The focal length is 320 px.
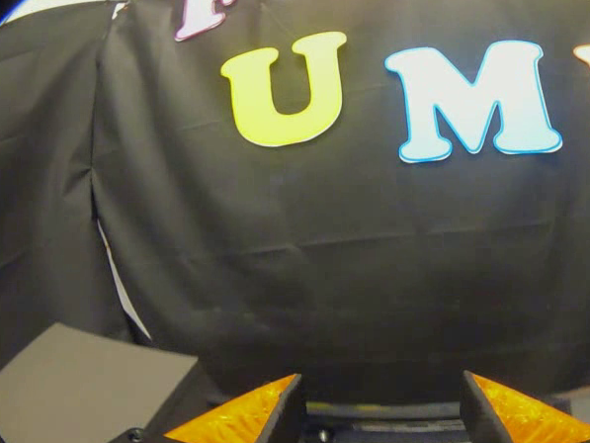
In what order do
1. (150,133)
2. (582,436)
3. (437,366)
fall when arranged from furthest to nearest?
(150,133) → (437,366) → (582,436)

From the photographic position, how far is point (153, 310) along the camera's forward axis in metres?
0.911

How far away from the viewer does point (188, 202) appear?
0.839 m

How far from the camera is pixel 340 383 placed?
0.830m

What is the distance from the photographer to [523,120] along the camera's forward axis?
506 millimetres

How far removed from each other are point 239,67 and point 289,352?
0.889 meters

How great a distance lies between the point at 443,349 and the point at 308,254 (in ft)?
1.447

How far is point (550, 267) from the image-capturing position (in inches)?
21.37

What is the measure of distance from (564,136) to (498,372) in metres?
0.710

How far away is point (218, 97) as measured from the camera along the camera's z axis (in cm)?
78.1

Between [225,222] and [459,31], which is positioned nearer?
[459,31]

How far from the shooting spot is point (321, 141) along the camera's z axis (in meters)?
0.710

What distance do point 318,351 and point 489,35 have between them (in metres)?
0.999

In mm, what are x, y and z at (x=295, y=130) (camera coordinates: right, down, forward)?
(-8, -243, 731)

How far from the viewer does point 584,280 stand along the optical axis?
1.668 feet

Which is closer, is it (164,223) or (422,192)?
(422,192)

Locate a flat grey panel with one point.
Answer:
[80,393]

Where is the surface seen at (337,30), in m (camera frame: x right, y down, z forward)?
(0.057, -0.521, 0.641)
